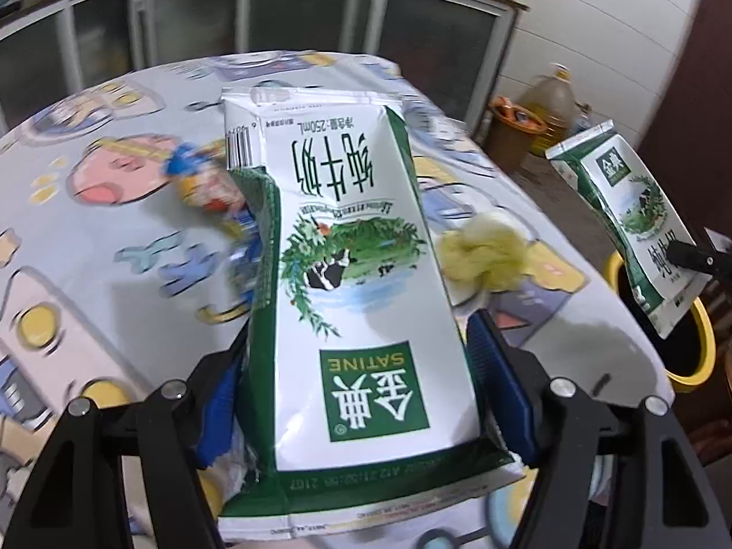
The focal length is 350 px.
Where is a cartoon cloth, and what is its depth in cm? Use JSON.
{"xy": [71, 275], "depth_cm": 22.7}
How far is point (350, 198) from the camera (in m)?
0.115
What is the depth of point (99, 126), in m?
0.389
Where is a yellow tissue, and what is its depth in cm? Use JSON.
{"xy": [486, 252], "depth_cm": 30.3}
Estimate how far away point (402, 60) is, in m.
1.310
